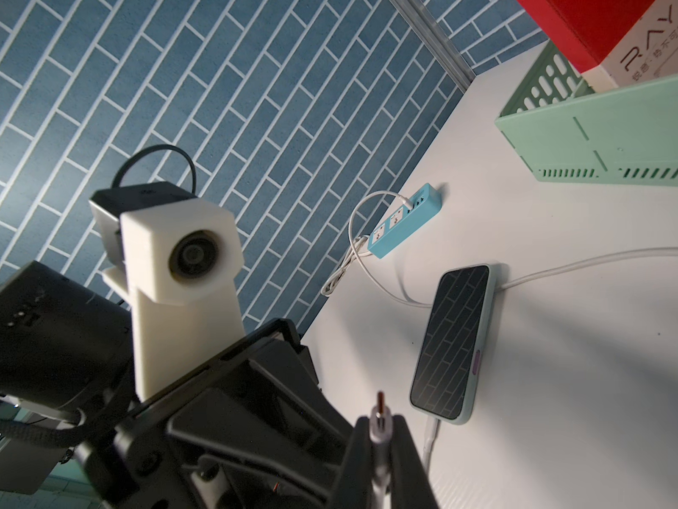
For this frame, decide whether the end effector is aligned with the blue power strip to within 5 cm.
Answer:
no
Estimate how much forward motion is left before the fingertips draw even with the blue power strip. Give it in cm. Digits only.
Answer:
40.4
